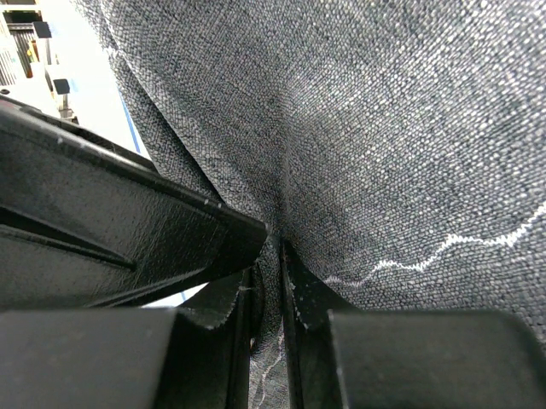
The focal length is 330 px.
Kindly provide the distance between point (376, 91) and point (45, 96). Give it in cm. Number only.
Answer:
100
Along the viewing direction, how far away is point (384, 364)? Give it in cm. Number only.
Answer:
3
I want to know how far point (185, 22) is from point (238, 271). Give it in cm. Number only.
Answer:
7
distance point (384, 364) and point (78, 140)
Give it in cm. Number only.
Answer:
8
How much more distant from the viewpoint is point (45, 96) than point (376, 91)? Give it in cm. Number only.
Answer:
76
